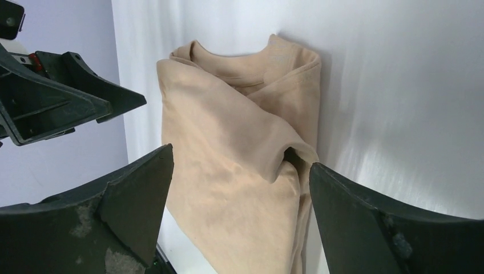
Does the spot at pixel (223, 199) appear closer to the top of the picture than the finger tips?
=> No.
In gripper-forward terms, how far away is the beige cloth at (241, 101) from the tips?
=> I'd say 63 mm.
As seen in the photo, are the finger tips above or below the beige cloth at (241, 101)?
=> In the photo, the finger tips are below the beige cloth at (241, 101).
